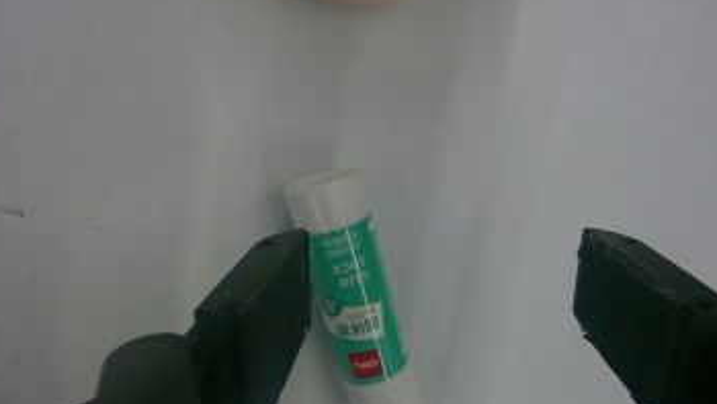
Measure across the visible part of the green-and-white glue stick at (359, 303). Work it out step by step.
Physical size ≈ 2.2 cm
Endpoints: (322, 314), (389, 295)
Size in the image = √((389 - 322)² + (314 - 295)²) = 70 px
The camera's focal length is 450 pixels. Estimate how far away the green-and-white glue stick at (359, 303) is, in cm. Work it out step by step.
Depth = focal length × physical size / size in the image = 450 × 2.2 / 70 = 14.1 cm
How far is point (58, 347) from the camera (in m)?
0.13
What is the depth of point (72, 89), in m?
0.12
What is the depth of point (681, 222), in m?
0.25
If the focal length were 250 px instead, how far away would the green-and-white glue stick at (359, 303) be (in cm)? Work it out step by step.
Depth = focal length × physical size / size in the image = 250 × 2.2 / 70 = 7.9 cm
